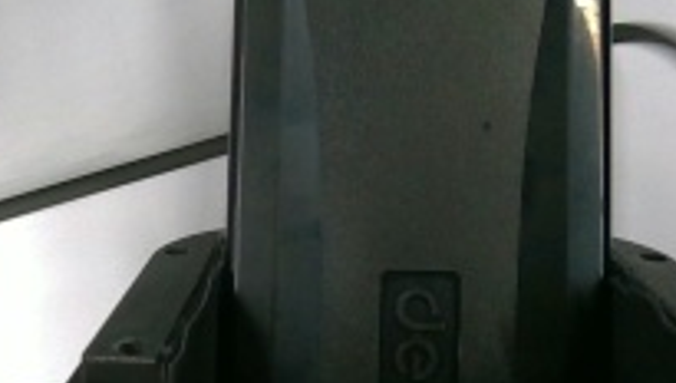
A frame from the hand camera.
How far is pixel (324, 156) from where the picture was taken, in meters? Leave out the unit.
0.081
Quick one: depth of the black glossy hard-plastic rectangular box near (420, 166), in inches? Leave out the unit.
3.2
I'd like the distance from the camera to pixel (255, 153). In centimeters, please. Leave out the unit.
8.1
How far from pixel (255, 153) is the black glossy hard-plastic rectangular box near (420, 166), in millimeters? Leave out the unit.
19
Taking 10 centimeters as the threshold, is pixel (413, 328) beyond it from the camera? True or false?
false
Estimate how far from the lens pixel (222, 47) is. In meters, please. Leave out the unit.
0.125
